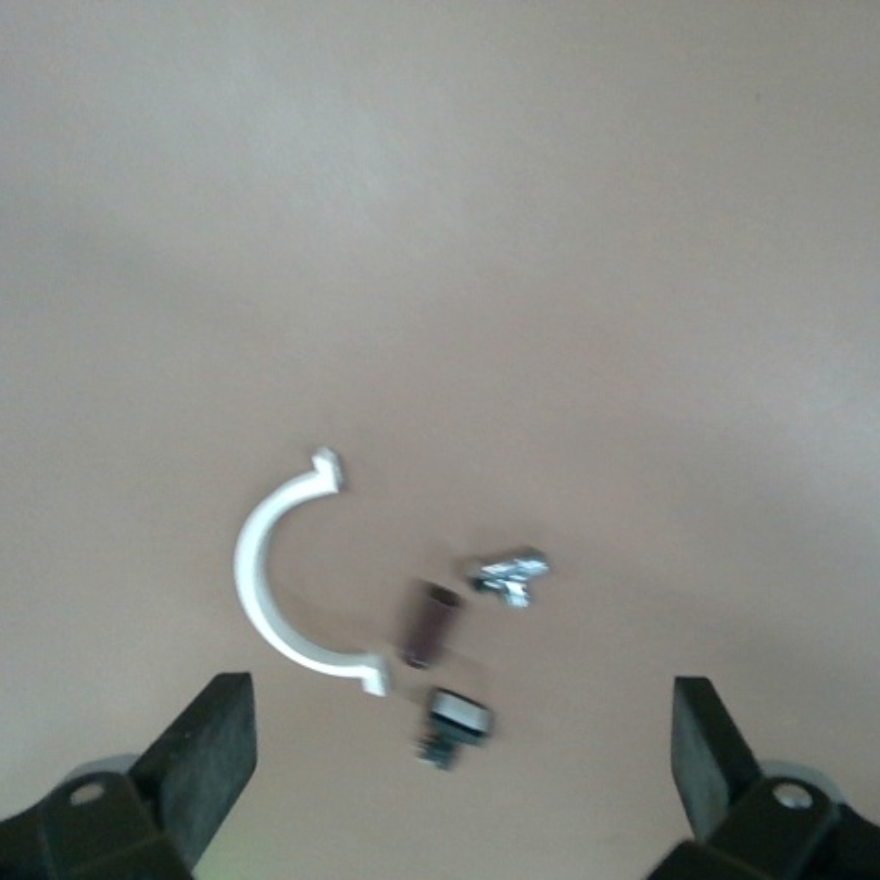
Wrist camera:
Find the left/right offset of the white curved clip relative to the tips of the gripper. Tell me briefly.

About 0.131 m to the left.

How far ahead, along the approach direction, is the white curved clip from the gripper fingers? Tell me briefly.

0.384 m or so.

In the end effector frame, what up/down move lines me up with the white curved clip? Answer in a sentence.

Shift 0.003 m up to line up.

